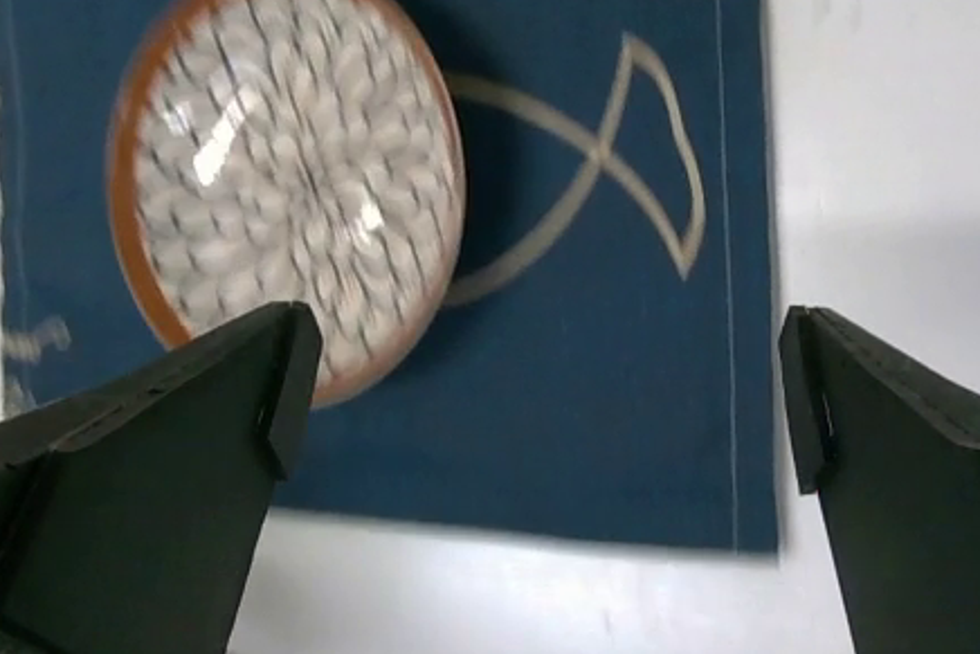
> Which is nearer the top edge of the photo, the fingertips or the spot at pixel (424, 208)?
The spot at pixel (424, 208) is nearer the top of the photo than the fingertips.
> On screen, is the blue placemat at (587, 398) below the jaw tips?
Yes.
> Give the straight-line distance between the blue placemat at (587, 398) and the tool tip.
Around 24.9 cm, I'd say.
